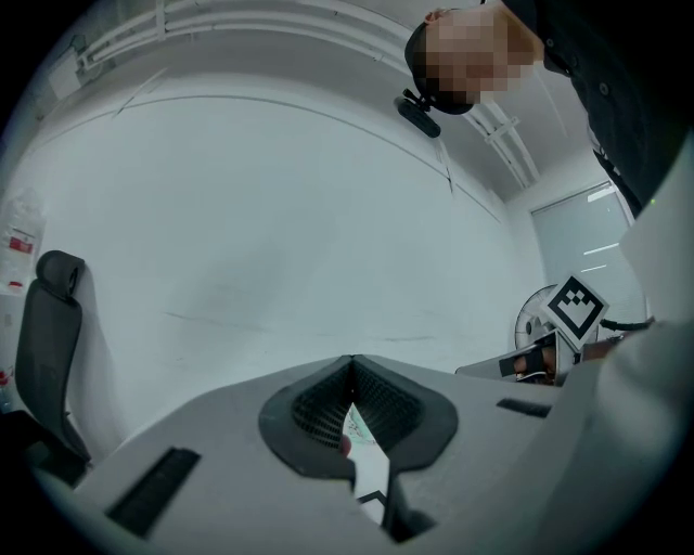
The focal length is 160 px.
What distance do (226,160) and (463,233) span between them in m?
1.356

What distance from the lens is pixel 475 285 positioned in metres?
0.908

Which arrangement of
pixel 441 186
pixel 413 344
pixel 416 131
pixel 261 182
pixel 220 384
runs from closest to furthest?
pixel 220 384 < pixel 261 182 < pixel 413 344 < pixel 441 186 < pixel 416 131

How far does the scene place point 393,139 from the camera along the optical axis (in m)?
0.867

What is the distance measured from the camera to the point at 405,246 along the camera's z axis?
71.6 cm

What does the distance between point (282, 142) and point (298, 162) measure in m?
0.141

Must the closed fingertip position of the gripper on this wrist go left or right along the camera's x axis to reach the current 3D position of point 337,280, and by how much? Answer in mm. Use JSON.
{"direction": "left", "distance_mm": 45}

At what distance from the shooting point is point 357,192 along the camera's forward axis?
669 mm

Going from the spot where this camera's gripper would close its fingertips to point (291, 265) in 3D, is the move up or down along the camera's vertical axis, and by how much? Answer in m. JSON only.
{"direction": "up", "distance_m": 0.089}

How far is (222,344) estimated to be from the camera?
1.306ft

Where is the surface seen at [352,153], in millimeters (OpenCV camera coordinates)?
(23, -617, 708)

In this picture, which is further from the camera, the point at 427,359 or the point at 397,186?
the point at 397,186

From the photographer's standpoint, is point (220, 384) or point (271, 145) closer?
point (220, 384)

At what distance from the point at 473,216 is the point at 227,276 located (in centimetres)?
158.7

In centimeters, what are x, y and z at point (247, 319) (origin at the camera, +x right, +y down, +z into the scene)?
(-30.4, 13.1, 44.0)

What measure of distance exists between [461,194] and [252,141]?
4.659ft

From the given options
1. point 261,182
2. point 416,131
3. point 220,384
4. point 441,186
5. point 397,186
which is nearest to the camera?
point 220,384

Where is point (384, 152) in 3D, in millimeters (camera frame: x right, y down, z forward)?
(208, -716, 801)

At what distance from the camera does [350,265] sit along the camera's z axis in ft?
1.964

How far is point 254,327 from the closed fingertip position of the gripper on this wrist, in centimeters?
45.6

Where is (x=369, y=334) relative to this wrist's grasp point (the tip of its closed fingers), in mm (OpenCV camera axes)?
(69, 162, 469)

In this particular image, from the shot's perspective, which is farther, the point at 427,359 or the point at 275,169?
the point at 427,359

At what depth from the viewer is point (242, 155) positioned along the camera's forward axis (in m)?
0.502

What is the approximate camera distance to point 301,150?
60.6cm

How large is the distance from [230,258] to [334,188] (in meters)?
0.478

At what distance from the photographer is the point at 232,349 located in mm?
406

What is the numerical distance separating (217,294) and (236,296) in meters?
0.063
